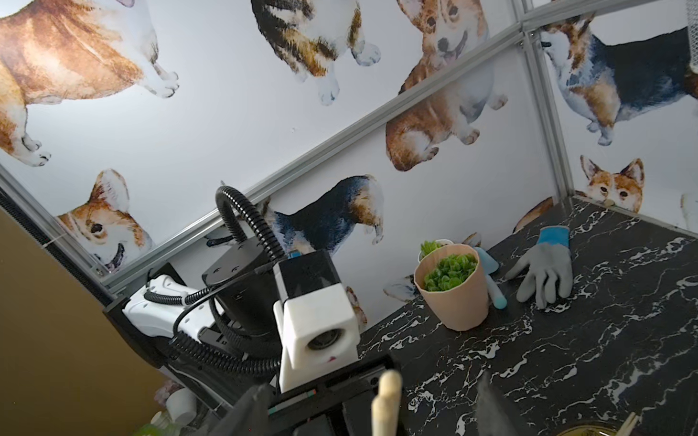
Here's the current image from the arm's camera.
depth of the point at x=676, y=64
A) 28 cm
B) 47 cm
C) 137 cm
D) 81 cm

B)

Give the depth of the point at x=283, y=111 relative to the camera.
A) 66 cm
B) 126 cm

A)

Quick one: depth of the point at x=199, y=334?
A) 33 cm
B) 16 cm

A)

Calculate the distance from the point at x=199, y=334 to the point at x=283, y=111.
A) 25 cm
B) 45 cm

B)

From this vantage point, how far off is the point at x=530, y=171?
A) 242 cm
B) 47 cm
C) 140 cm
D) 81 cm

D)

